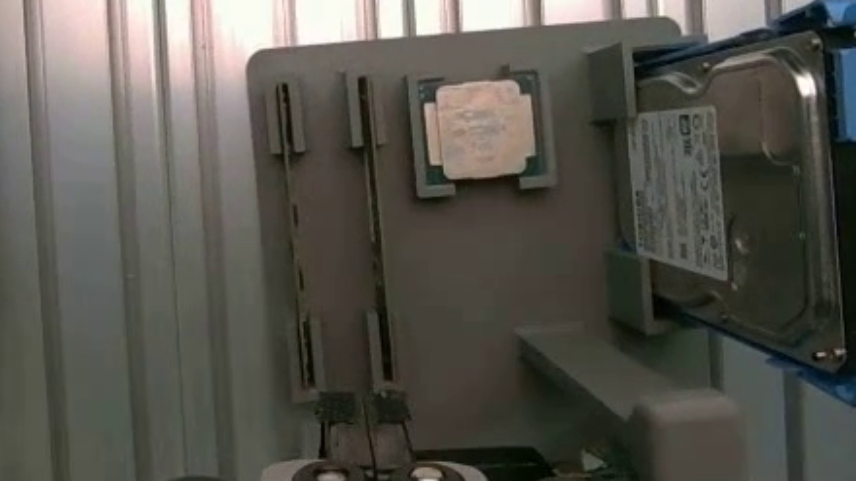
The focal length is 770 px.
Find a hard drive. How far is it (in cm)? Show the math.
Pixel: (761, 189)
Opposite edges: (763, 32), (768, 352)
Size in the image = sqrt((768 - 763)**2 + (352 - 32)**2) = 320 px
True size ~ 10.4 cm
Distance from the camera = focal length * true size / size in the image = 770 * 10.4 / 320 = 25.0 cm
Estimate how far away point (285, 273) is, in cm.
36.1
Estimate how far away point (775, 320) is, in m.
0.241
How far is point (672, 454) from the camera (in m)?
0.225
